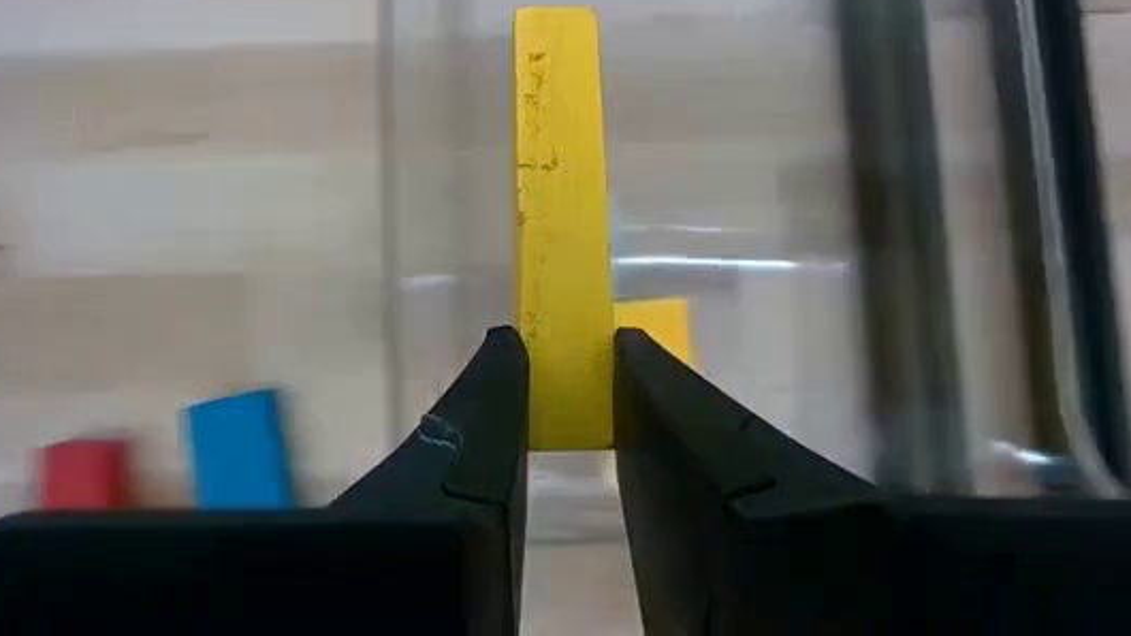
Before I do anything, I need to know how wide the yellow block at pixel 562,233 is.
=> 1.5 centimeters
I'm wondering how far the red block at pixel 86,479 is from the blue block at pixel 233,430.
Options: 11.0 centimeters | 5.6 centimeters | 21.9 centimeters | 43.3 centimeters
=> 5.6 centimeters
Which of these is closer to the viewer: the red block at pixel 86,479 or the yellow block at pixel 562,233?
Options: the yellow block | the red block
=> the yellow block
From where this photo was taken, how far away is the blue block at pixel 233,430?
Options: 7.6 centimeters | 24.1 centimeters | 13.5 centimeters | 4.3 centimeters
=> 24.1 centimeters
